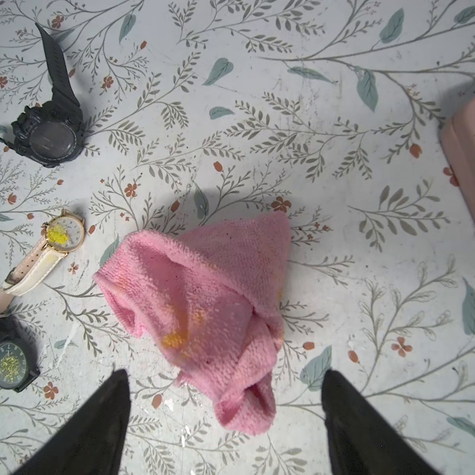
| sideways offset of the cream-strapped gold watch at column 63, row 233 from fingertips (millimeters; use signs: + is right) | -151 |
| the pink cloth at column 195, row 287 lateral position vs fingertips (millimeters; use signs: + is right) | -23 |
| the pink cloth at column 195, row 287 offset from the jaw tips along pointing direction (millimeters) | 74 |
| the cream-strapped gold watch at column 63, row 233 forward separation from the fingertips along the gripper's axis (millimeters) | 150 |
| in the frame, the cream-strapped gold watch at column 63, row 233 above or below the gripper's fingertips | above |
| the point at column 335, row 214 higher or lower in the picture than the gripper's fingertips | higher |
